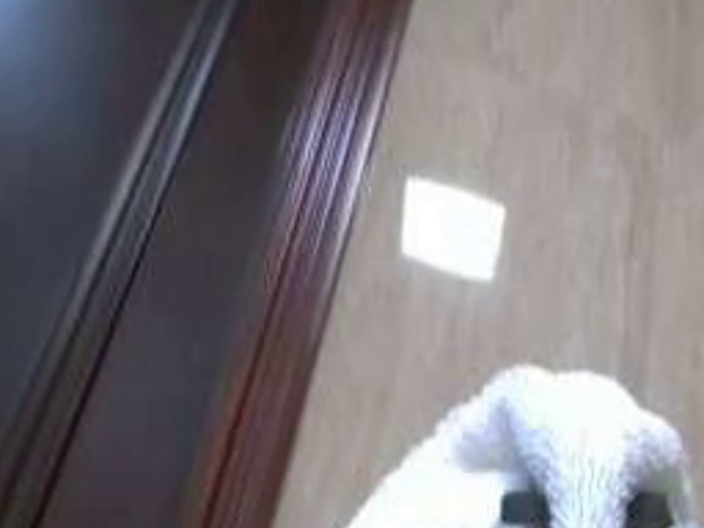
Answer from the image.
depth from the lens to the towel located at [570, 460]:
0.20 meters
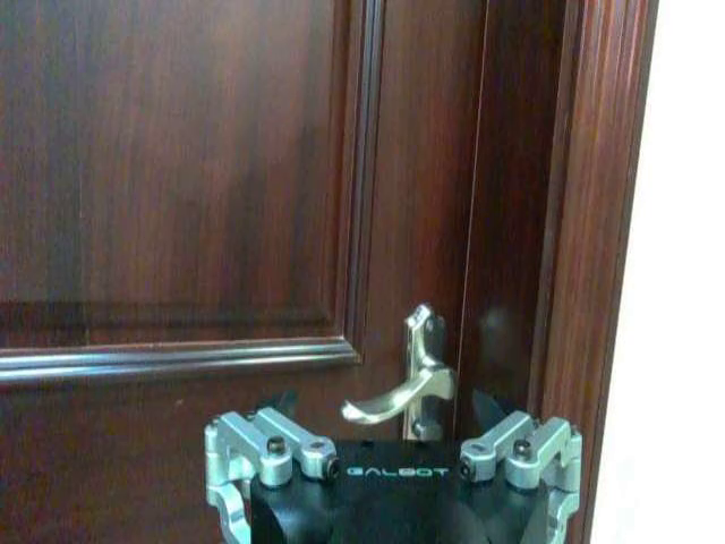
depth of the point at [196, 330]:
0.31 meters
